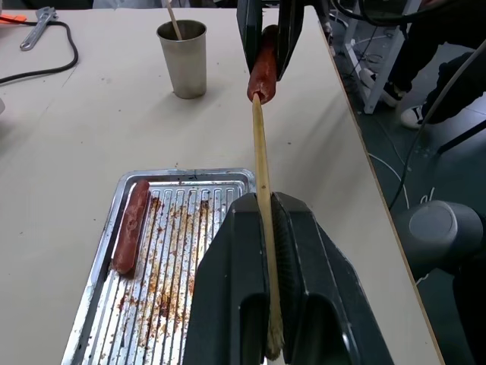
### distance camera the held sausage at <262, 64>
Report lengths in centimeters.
approx. 14.9 cm

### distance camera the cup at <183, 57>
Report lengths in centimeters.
approx. 38.1 cm

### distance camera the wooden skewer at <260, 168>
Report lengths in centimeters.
approx. 10.0 cm

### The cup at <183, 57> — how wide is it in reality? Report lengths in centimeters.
approx. 5.3 cm

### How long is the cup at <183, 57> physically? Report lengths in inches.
approx. 4.1 in

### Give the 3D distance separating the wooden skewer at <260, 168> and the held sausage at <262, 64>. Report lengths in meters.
approx. 0.074 m

